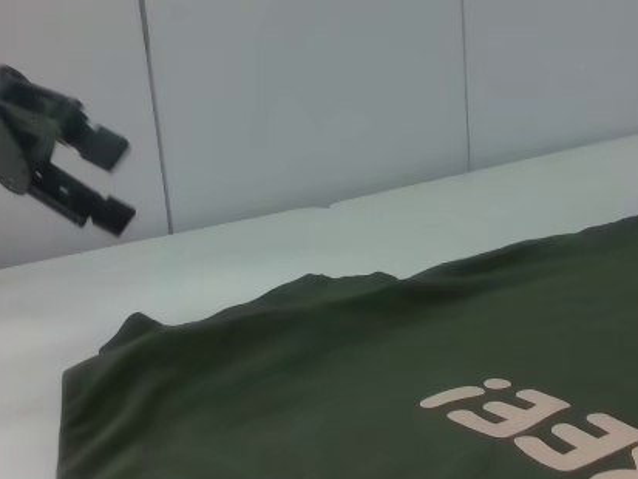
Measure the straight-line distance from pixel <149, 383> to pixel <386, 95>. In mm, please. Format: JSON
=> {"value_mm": 621}
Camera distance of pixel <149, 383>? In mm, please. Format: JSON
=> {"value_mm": 487}
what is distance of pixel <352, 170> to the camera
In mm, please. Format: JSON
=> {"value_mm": 1028}
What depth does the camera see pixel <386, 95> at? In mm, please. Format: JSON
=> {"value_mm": 1038}
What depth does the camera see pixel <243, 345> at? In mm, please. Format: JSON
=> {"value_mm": 516}
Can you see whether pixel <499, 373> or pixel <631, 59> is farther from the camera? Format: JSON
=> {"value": "pixel <631, 59>"}
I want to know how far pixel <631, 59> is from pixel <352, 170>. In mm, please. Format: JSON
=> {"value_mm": 441}
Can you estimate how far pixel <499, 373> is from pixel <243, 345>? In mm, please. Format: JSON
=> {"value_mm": 139}
